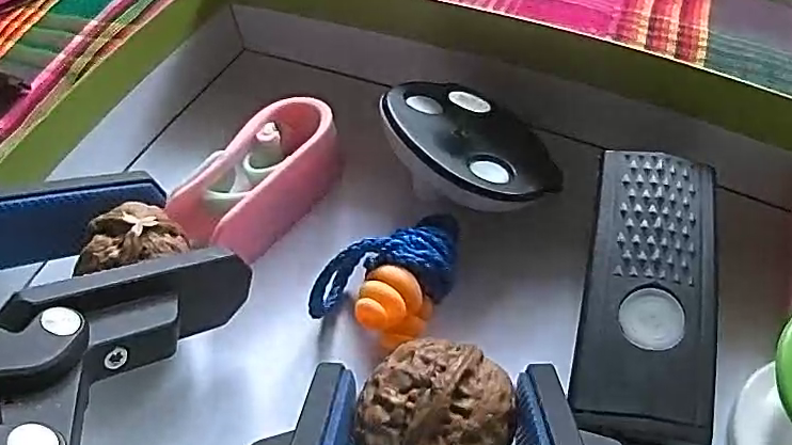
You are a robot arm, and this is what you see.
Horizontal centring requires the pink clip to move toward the right.
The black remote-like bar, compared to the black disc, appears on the right side in the image.
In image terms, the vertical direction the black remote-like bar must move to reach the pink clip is up.
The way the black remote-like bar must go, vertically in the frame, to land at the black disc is up.
